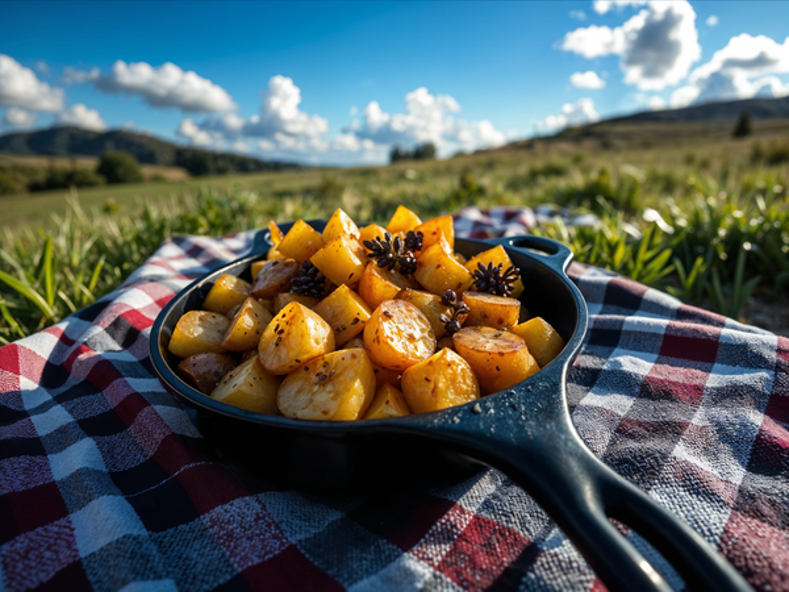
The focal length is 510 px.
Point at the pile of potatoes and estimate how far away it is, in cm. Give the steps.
Position in the image: (358, 329)
Endpoints: (172, 337), (547, 325)
Span in pixels = sqrt((547 - 172)**2 + (337 - 325)**2) = 375 px
Physical span ~ 22.0 cm
Distance from the camera = focal length * physical span / span in pixels = 510 * 22.0 / 375 = 29.9 cm
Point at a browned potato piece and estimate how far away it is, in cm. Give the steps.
Position in the image: (329, 387)
Endpoints: (278, 404), (374, 374)
Span in pixels = sqrt((374 - 278)**2 + (404 - 374)**2) = 101 px
Physical span ~ 5.1 cm
Distance from the camera = focal length * physical span / span in pixels = 510 * 5.1 / 101 = 25.8 cm
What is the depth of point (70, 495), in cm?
28.6
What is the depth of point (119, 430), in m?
0.343
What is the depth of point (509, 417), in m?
0.226
